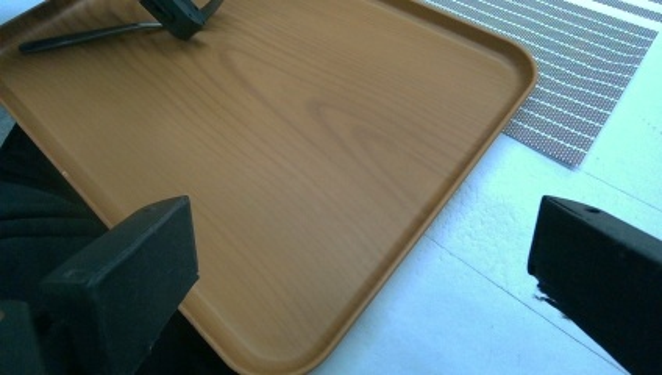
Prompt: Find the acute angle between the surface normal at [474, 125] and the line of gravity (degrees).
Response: 1°

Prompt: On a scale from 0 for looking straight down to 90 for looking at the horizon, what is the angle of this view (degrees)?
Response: 27°

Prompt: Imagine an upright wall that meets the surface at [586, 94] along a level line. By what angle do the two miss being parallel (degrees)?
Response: 89°

